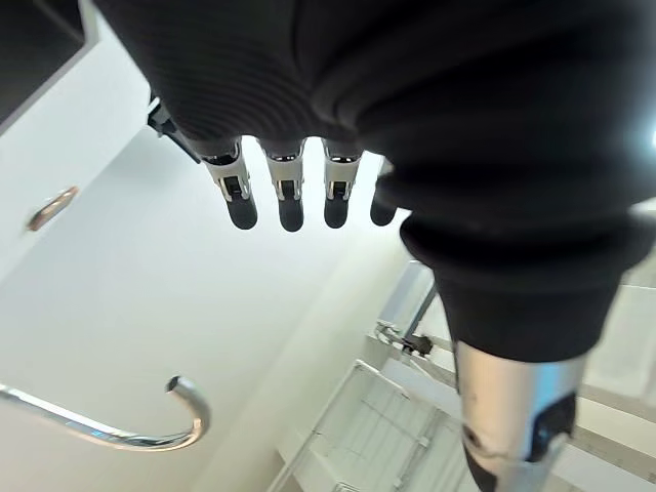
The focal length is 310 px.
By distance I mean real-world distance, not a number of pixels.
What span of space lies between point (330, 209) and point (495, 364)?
133mm

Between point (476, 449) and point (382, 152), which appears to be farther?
point (476, 449)

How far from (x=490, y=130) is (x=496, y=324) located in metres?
0.04

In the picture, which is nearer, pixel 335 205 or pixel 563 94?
pixel 563 94

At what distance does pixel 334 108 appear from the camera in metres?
0.06

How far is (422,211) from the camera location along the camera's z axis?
6.4 cm

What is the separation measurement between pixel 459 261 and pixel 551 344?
0.03 m

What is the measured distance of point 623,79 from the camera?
1.74 inches

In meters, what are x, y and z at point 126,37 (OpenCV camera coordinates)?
(-0.045, -0.046, 0.065)

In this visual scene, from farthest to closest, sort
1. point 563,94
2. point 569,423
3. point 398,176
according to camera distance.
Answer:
point 569,423 → point 398,176 → point 563,94

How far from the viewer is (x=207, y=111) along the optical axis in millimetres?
79

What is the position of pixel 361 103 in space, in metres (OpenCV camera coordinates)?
(0.004, -0.028, 0.058)

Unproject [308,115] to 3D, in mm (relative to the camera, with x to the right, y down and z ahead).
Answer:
(-7, -35, 77)

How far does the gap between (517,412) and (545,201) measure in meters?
0.07

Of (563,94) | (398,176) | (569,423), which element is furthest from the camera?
(569,423)

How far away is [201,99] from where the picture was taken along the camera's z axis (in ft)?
0.25

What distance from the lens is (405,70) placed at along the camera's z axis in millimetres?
48

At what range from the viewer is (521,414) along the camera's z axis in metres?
0.09

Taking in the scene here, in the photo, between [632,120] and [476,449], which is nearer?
[632,120]

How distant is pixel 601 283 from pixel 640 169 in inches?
0.86

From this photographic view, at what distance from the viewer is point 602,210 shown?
0.06m

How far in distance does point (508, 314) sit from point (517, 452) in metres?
0.07

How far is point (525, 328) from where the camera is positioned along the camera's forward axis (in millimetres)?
70
